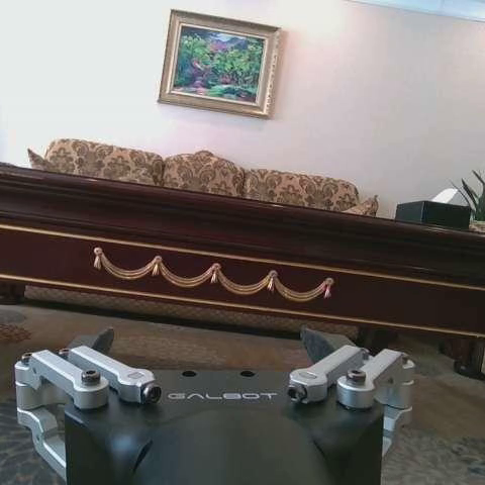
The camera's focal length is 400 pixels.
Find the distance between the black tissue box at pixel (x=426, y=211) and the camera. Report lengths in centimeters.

Looks like 94.2 centimeters.

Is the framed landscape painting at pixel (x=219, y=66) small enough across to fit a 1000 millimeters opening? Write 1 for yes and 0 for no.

1

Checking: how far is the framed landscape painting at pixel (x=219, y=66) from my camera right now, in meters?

Estimated at 2.781 meters.

